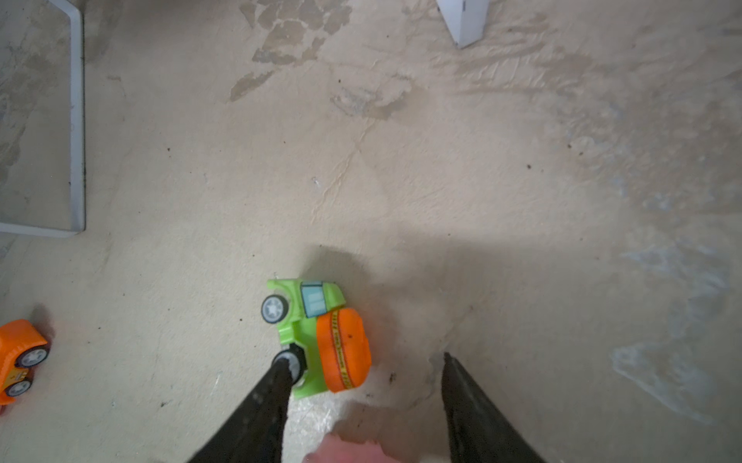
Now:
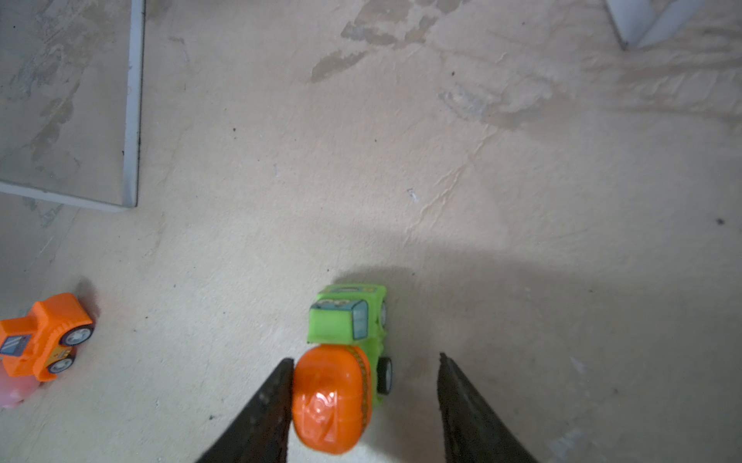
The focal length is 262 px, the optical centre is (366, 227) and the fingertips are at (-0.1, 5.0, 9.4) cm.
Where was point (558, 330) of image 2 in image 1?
[428, 268]
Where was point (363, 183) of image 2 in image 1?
[277, 178]
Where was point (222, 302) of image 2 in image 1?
[166, 300]
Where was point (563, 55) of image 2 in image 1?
[417, 58]
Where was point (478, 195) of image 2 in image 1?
[364, 174]
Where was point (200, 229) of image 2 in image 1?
[144, 240]
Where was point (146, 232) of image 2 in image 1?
[95, 251]
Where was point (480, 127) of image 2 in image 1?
[362, 120]
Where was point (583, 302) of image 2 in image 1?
[444, 244]
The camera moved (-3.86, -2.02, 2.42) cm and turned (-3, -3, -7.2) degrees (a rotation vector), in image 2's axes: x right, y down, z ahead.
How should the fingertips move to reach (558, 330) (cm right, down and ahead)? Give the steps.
Match in image 1: (428, 268)
Lens distortion: small
Corrected for the turn = (428, 268) rotated by (3, 3, 7.2) degrees = (437, 263)
Parallax in x = 437 − 558 = -121 px
Pixels from centre = 437 − 366 = 71 px
Depth = (focal length × move right − pixels from centre × move ahead) / parallax = (262 × (-3.86) − 71 × 2.42) / (-121) = (-1011.32 − 171.82) / (-121) = -1183.14 / (-121) = 9.8 cm
Right of the camera ≈ 7.1 cm
Down from the camera ≈ 3.6 cm
From the fingertips = (right, down, depth) − fingertips = (7.1, 3.6, 9.8) − (-0.1, 5.0, 9.4) = (7.2, -1.4, 0.4) cm
Between the fingers? no
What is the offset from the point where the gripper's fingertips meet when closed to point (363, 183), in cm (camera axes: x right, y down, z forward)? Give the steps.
Match in image 1: (277, 178)
Lens distortion: small
Corrected for the turn = (277, 178) rotated by (3, 3, 7.2) degrees = (299, 155)
Parallax in x = 299 − 363 = -64 px
Pixels from centre = 299 − 366 = -67 px
Depth = (focal length × move right − pixels from centre × move ahead) / parallax = (262 × (-3.86) − (-67) × 2.42) / (-64) = (-1011.32 − (-162.14)) / (-64) = -849.18 / (-64) = 13.3 cm
Right of the camera = (x − centre x) × depth / focal length = (363 − 366) × 13.3 / 262 = -0.2 cm
Down from the camera = (y − centre y) × depth / focal length = (183 − 227) × 13.3 / 262 = -2.2 cm
From the fingertips = (right, down, depth) − fingertips = (-0.2, -2.2, 13.3) − (-0.1, 5.0, 9.4) = (-0.1, -7.2, 3.9) cm
Between the fingers? no
